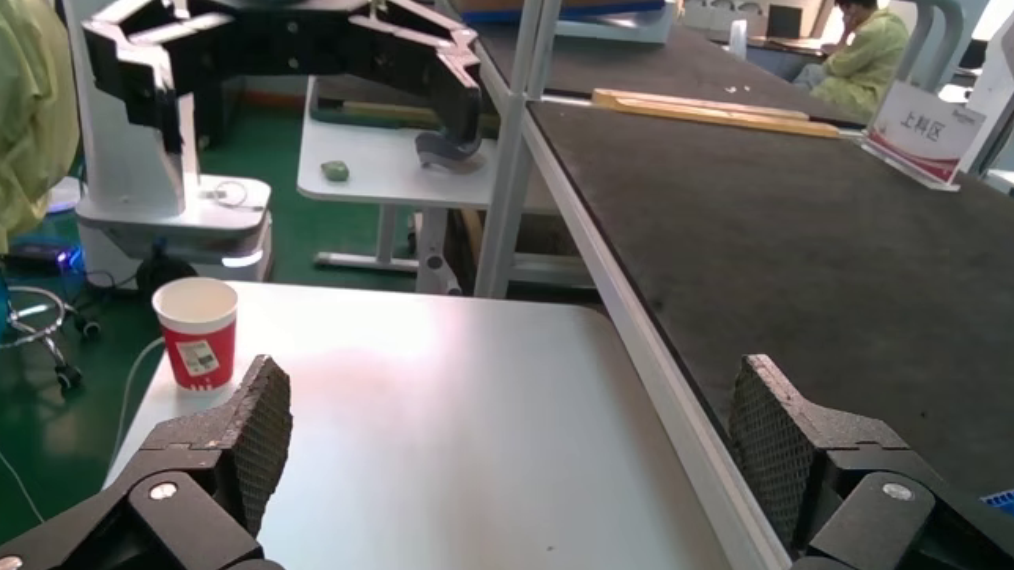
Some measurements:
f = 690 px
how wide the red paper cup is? Roughly 0.069 m.
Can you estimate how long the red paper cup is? Roughly 0.122 m.
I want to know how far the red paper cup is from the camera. Roughly 0.729 m.
